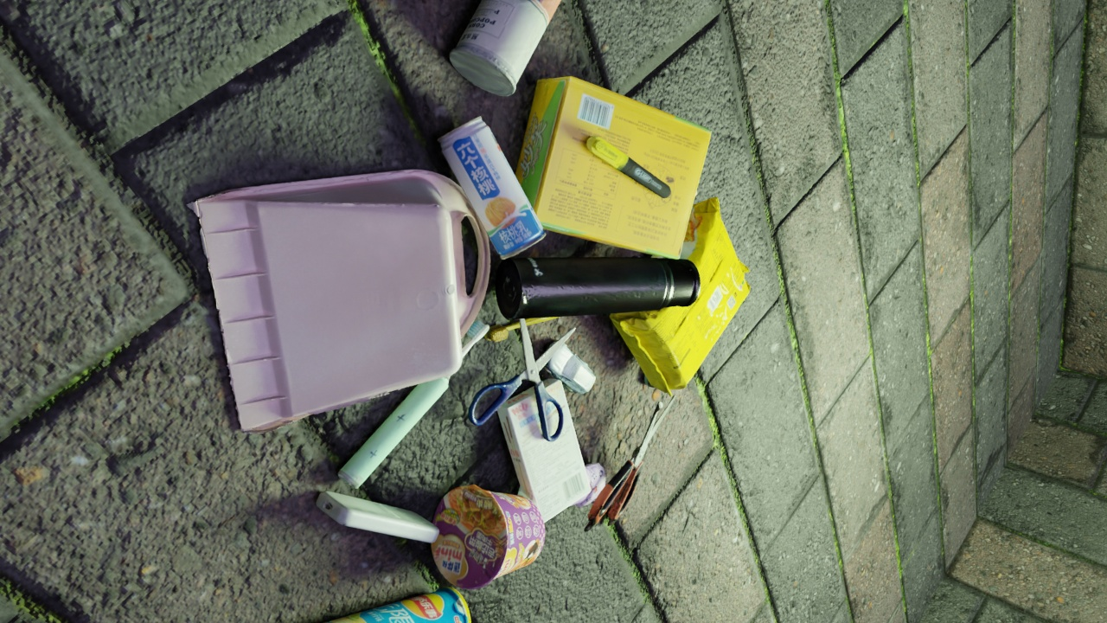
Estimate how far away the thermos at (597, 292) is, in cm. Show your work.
Edges: (495, 290), (700, 278)
Physical size across the view ≈ 23.9 cm
Size in the image = √((700 − 495)² + (290 − 278)²) = 205 px
Focal length ≈ 790 px
Depth = focal length × physical size ÷ size in the image = 790 × 23.9 ÷ 205 = 92.1 cm
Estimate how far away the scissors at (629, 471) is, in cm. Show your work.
Edges: (671, 395), (587, 531)
Physical size across the view ≈ 22.0 cm
Size in the image = √((671 − 587)² + (531 − 395)²) = 160 px
Depth = focal length × physical size ÷ size in the image = 790 × 22.0 ÷ 160 = 108.6 cm
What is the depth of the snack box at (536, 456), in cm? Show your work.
Edges: (528, 388), (562, 511)
Physical size across the view ≈ 15.6 cm
Size in the image = √((562 − 528)² + (511 − 388)²) = 128 px
Depth = focal length × physical size ÷ size in the image = 790 × 15.6 ÷ 128 = 96.3 cm
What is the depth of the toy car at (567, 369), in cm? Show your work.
Edges: (553, 354), (591, 388)
Physical size across the view ≈ 6.4 cm
Size in the image = √((591 − 553)² + (388 − 354)²) = 51 px
Depth = focal length × physical size ÷ size in the image = 790 × 6.4 ÷ 51 = 99.1 cm
